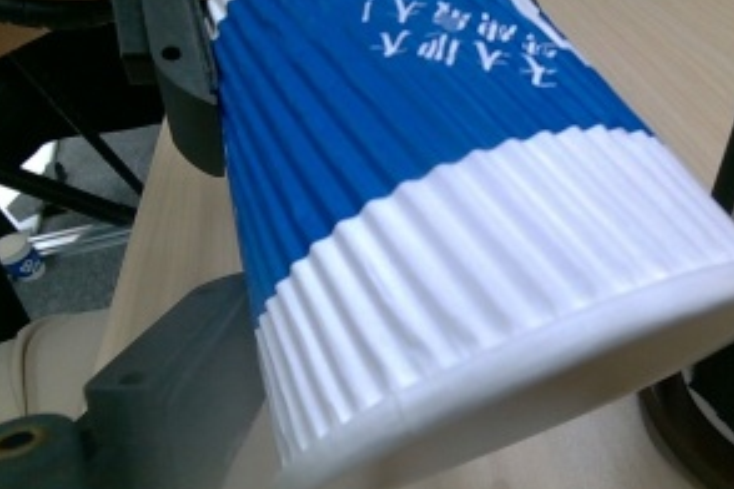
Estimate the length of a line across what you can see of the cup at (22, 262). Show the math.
Physical size ≈ 11.1 cm
Edge pixels: (5, 237), (33, 278)
Apparent size = √((33 - 5)² + (278 - 237)²) = 50 px
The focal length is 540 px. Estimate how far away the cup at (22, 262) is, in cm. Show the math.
Distance = focal length · physical size / apparent size = 540 · 11.1 / 50 = 119.9 cm
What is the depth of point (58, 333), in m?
0.321
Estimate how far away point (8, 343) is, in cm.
31.5
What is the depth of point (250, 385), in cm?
8.0
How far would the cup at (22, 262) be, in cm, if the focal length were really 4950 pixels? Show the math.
Distance = focal length · physical size / apparent size = 4950 · 11.1 / 50 = 1098.9 cm
